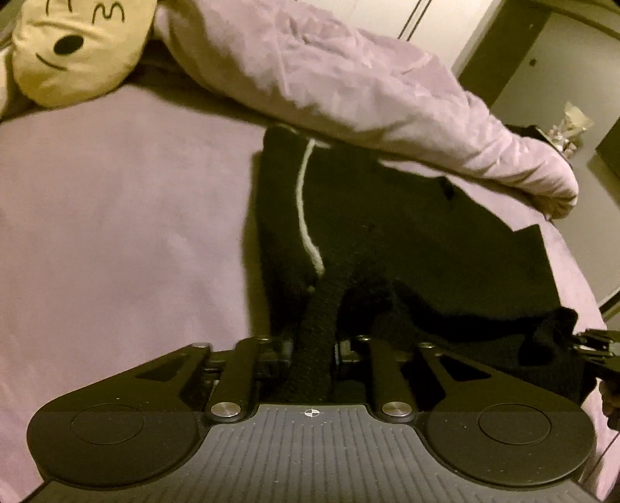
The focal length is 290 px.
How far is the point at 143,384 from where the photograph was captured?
0.062 meters

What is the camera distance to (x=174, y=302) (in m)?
0.195

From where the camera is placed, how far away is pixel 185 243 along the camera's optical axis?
0.234 metres

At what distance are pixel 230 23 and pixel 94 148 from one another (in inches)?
10.07

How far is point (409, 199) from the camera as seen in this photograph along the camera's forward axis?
0.375m

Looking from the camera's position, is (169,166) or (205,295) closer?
(205,295)

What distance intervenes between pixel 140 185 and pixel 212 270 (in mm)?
126

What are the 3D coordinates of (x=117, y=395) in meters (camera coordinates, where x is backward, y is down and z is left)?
(-0.056, 0.037, 0.050)

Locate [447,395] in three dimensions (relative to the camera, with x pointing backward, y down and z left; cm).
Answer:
(-6.1, 3.6, -3.5)

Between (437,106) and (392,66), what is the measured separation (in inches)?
21.06

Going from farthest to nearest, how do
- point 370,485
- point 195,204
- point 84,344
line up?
point 195,204 > point 84,344 > point 370,485

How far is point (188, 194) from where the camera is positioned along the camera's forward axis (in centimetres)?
26.9

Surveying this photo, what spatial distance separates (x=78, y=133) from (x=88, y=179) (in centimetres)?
11.1

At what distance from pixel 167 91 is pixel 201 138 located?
0.163 m

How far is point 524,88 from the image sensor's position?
1958 mm

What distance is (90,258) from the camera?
0.600 ft

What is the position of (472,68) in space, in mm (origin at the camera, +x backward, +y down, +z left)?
(-2684, -2345, -2046)

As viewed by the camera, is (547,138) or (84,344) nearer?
(84,344)

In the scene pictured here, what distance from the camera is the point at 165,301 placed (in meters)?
0.192

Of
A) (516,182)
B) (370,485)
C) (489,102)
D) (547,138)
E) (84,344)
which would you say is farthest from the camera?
(489,102)

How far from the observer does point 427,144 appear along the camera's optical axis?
1.509 feet

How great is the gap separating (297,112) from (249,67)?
0.323 ft

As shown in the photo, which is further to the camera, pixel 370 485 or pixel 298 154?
pixel 298 154
